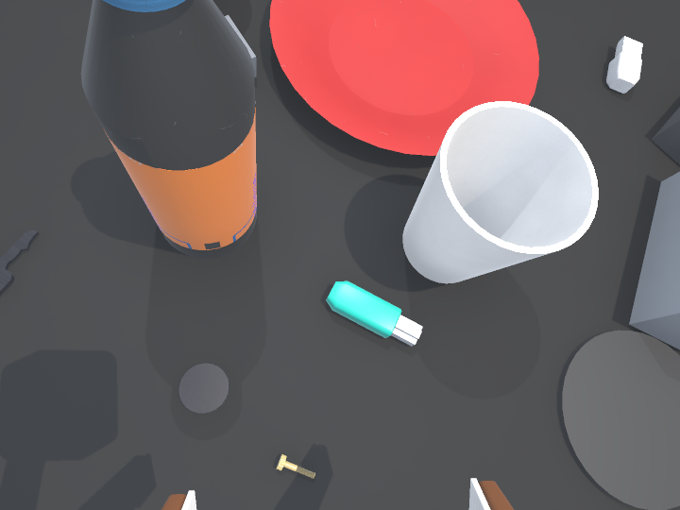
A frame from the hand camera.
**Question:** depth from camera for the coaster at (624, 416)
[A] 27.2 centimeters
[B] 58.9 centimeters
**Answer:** [A] 27.2 centimeters

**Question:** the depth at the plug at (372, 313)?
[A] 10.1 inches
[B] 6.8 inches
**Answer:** [A] 10.1 inches

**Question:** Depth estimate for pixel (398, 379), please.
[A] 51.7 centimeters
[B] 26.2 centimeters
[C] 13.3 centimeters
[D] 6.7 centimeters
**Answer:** [B] 26.2 centimeters

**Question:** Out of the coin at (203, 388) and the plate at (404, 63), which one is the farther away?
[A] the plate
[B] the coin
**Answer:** [A] the plate

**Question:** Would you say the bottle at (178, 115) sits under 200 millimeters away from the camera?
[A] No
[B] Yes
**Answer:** [B] Yes

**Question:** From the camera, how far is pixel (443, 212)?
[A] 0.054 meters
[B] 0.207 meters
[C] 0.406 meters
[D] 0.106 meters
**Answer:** [B] 0.207 meters

